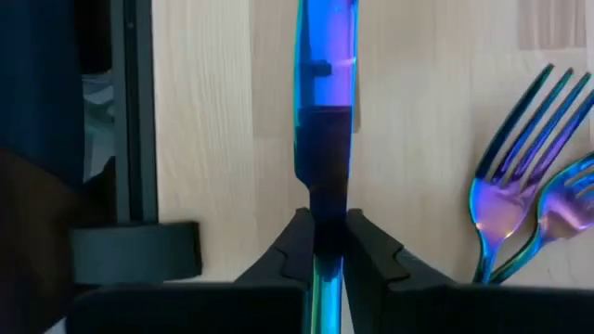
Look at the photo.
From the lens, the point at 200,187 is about thirteen centimetres away.
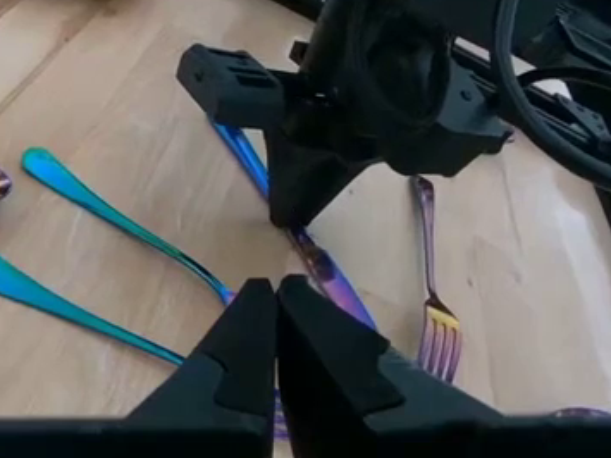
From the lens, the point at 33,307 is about twenty-four centimetres away.
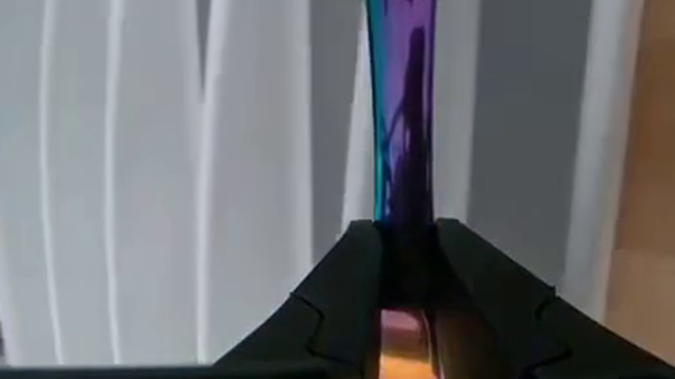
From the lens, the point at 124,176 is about twenty-four centimetres away.
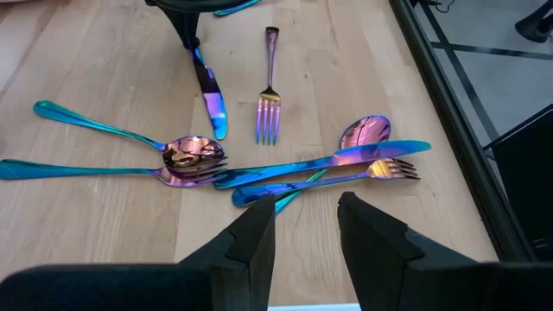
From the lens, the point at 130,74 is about thirty-two centimetres away.
